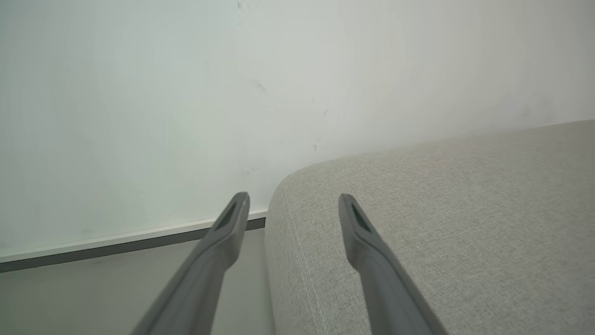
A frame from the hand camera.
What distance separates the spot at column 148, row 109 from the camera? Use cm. Close to 50.2 cm.
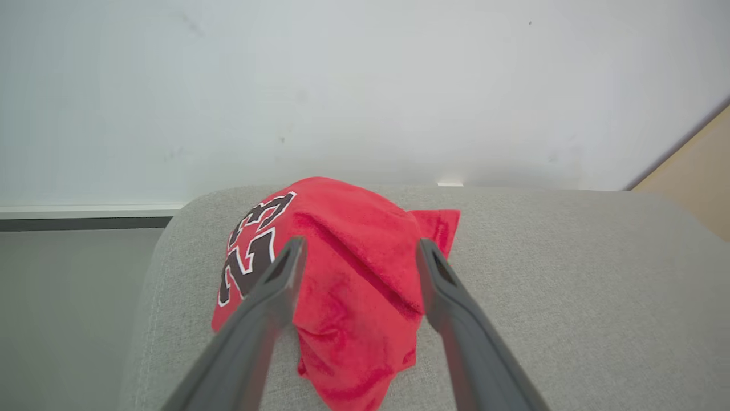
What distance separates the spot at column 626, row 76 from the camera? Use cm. Close to 49.6 cm.
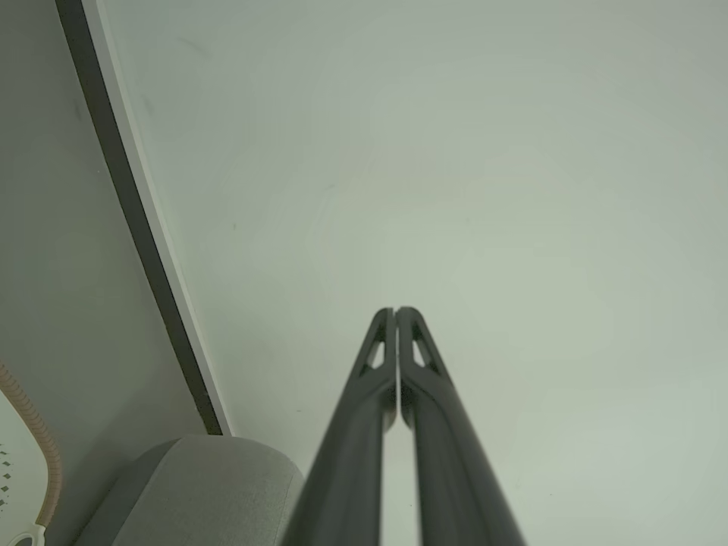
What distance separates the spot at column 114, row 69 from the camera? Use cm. Close to 57.0 cm.
